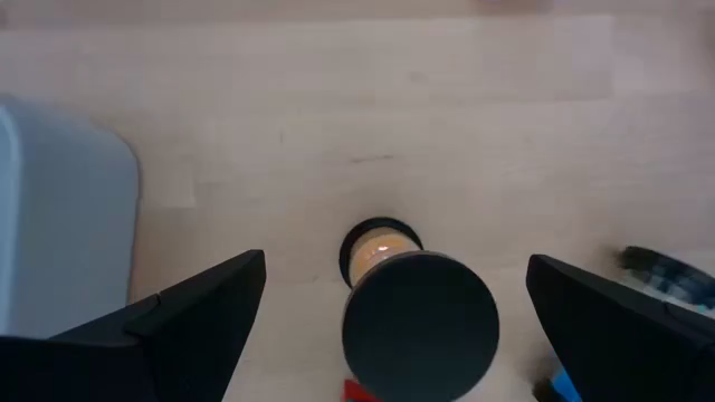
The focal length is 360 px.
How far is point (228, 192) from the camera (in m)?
0.20
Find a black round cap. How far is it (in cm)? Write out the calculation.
Position in the image: (420, 319)
Opposite edges: (343, 326), (498, 326)
Size in pixels = 498 − 343 = 155 px
Actual size ≈ 4.7 cm
Distance from the camera = focal length × actual size / size in pixels = 360 × 4.7 / 155 = 10.9 cm
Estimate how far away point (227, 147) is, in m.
0.19
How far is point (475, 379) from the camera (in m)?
0.11
